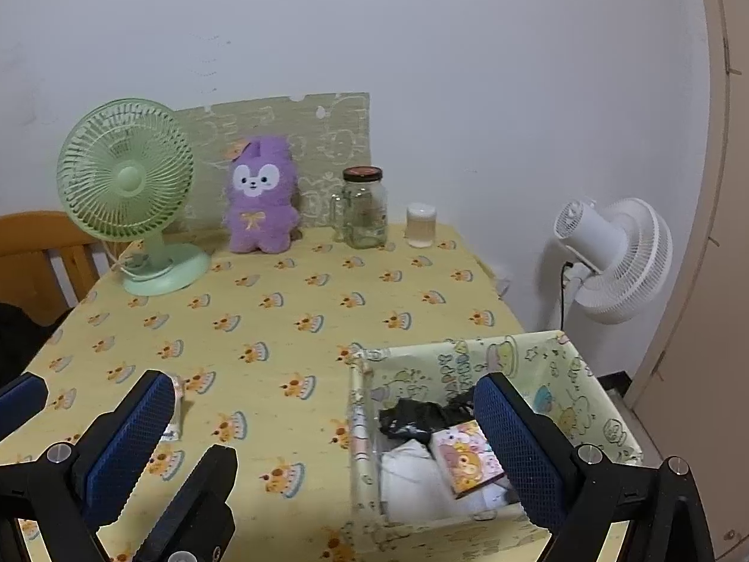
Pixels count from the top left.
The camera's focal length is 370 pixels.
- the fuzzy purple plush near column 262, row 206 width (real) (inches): 5
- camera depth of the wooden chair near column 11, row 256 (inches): 30
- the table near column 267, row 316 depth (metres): 0.50
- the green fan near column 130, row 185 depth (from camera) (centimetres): 44
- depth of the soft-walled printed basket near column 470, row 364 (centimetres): 28
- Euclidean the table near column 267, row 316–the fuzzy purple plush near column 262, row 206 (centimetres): 23
